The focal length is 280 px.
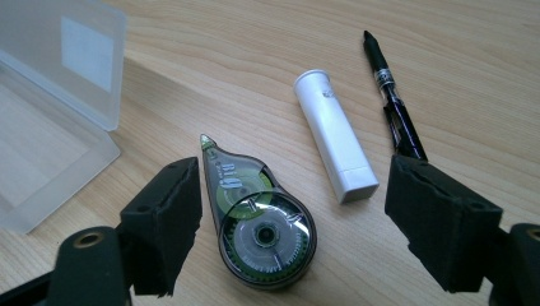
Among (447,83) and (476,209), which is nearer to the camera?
(476,209)

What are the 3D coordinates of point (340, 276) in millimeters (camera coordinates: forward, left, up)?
(138, -36, -61)

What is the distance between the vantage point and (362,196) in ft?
0.503

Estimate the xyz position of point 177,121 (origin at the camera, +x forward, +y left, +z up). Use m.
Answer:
(0.199, 0.066, 0.023)

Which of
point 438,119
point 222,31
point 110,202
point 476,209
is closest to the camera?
point 476,209

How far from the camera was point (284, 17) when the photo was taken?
0.272 meters

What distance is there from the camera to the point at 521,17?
0.838 feet

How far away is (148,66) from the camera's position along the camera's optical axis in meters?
0.237

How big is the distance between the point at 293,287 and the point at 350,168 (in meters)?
0.067

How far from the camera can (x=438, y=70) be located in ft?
0.721

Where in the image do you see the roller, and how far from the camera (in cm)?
[261,223], 14.0 cm

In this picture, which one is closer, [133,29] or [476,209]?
[476,209]

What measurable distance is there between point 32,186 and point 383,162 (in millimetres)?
222

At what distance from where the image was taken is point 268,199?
0.147m

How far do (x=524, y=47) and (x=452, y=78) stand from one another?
3.10 inches

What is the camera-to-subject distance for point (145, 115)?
205 mm

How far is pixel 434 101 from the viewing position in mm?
201

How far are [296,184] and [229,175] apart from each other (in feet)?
0.133
